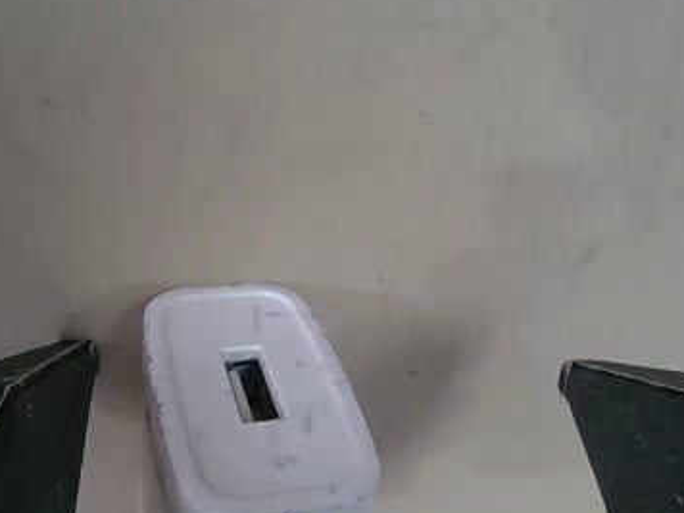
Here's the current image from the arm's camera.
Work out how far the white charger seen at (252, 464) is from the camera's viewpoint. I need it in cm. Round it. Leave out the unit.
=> 8
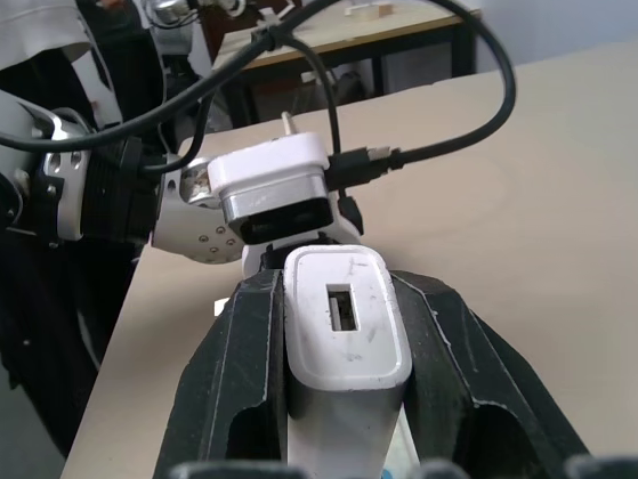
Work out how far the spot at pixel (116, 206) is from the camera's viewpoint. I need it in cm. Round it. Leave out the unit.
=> 25
